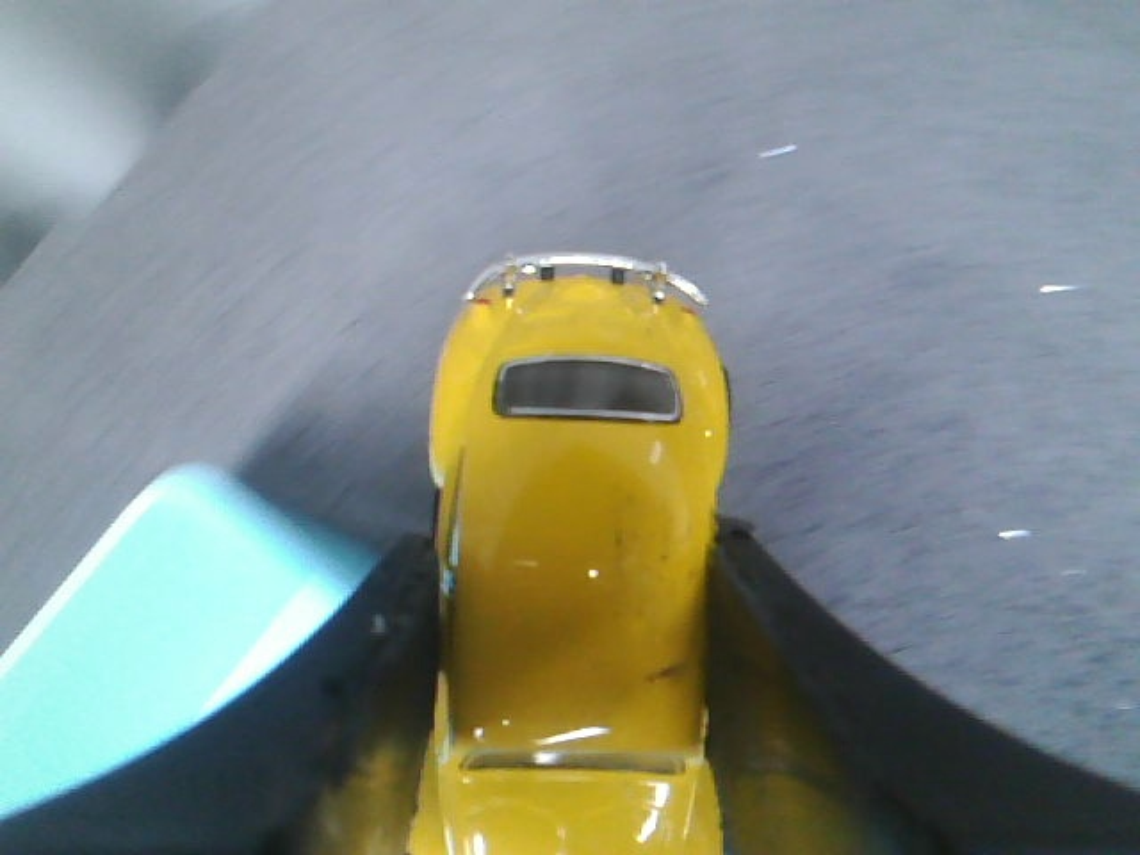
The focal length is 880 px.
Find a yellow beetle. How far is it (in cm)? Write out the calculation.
Location: (579, 408)
Edges: (438, 553), (707, 557)
Apparent size = sqrt((707 - 438)**2 + (557 - 553)**2) = 269 px
Actual size ~ 3.4 cm
Distance from the camera = focal length * actual size / apparent size = 880 * 3.4 / 269 = 11.1 cm
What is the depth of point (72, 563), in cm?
31.8
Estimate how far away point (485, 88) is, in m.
0.351
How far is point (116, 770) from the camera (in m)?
0.061
